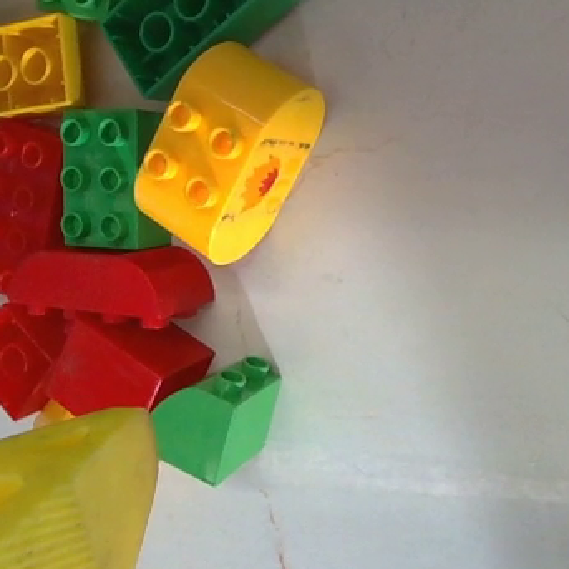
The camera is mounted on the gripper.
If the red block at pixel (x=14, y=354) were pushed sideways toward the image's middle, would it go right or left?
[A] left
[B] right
B
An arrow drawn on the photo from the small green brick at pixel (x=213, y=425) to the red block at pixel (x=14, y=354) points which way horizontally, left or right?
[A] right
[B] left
B
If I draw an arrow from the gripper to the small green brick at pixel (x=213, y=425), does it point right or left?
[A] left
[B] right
A
